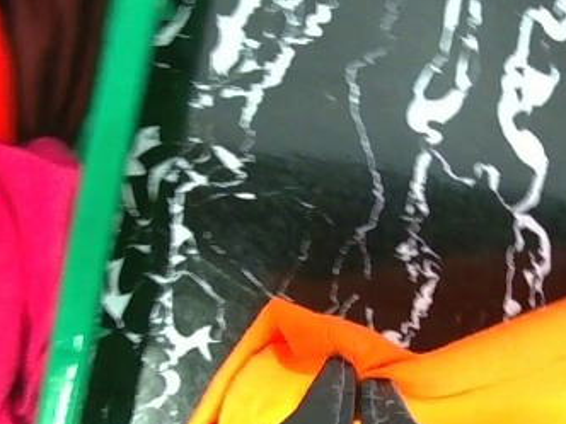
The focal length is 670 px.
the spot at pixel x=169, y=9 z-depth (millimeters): 285
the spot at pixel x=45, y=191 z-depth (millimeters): 230
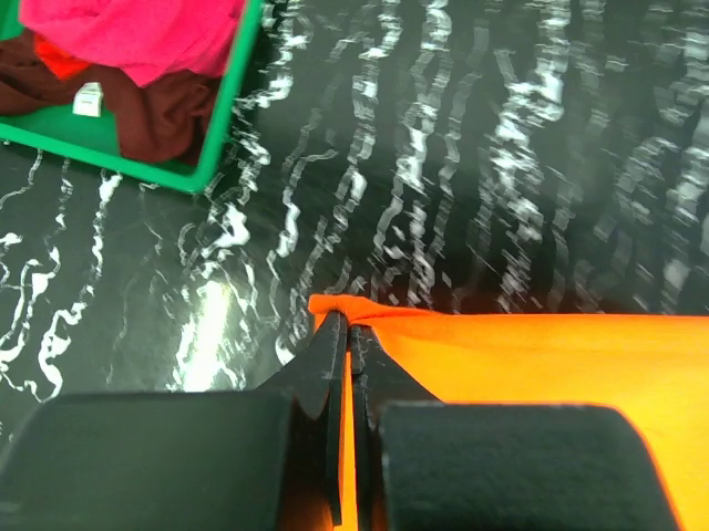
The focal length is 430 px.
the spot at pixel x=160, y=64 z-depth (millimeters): 358
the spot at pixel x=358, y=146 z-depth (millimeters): 443
